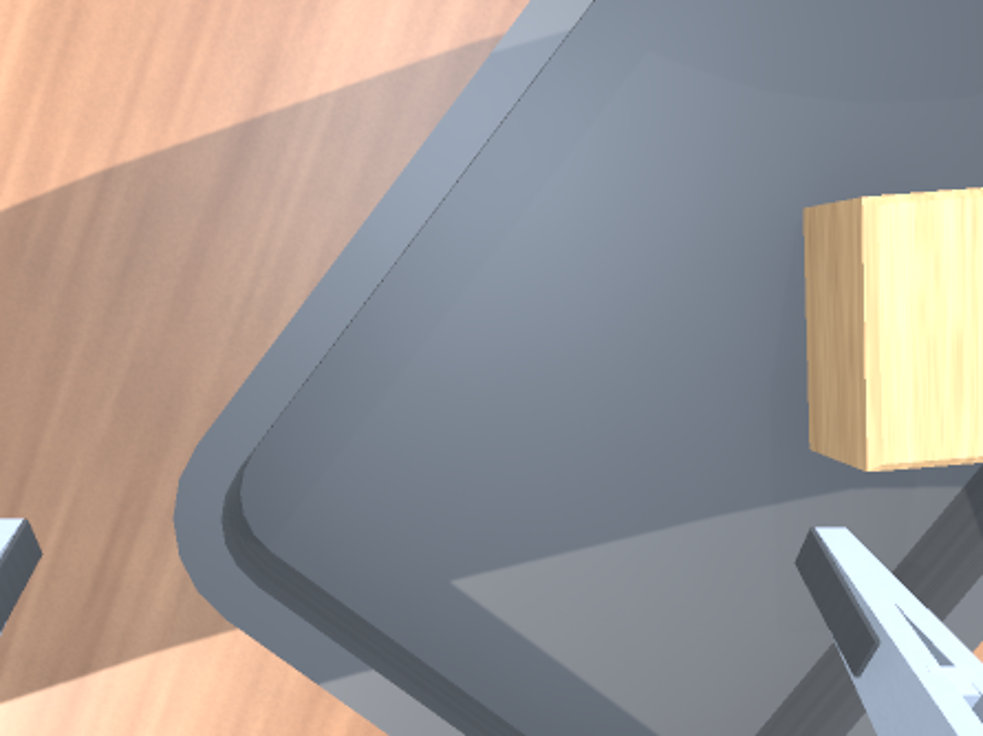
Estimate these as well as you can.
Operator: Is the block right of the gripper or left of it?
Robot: right
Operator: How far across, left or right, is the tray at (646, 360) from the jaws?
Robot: right by 4.1 cm
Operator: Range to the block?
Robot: 11.1 cm
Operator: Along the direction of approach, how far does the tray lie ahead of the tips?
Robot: 3.8 cm
